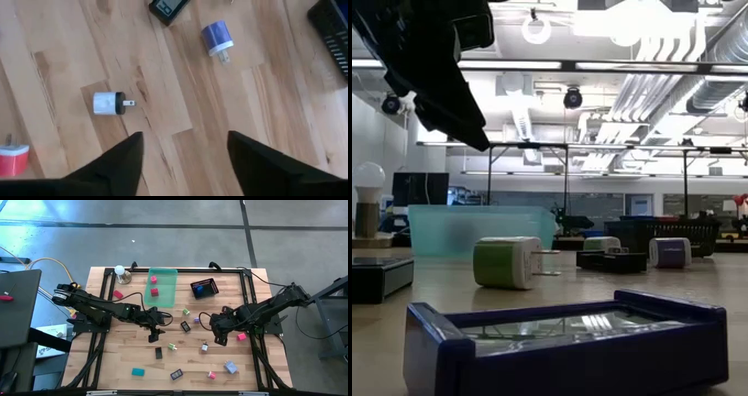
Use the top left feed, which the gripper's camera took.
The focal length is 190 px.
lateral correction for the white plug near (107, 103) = Left.
